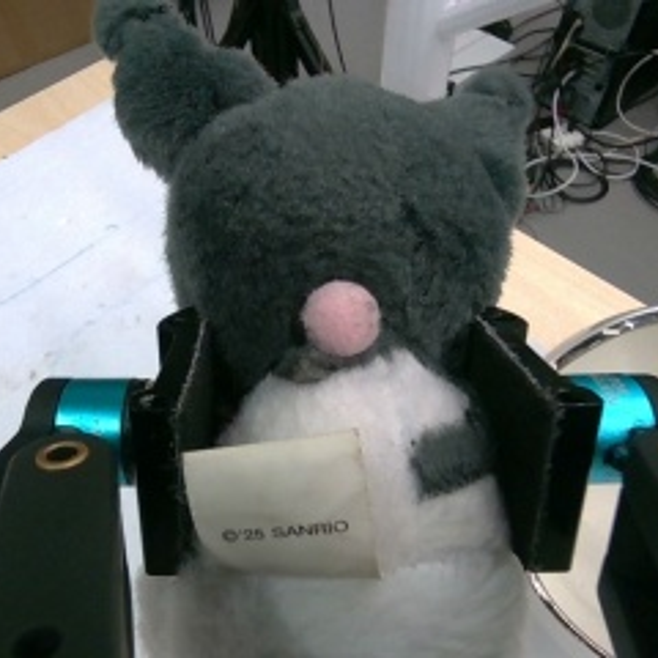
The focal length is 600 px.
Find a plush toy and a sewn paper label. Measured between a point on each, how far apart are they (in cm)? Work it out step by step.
Plush toy: pixel (349, 185), depth ≈ 7.9 cm
Sewn paper label: pixel (281, 503), depth ≈ 6.9 cm
Gap across the image ≈ 4.0 cm
Depth gap = 7.9 − 6.9 = 1.0 cm
Straight-line distance = √(gap across the image² + depth gap²) = √(4.0² + 1.0²) = 4.1 cm
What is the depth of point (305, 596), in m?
0.072
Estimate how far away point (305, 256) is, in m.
0.079
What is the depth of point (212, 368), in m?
0.089
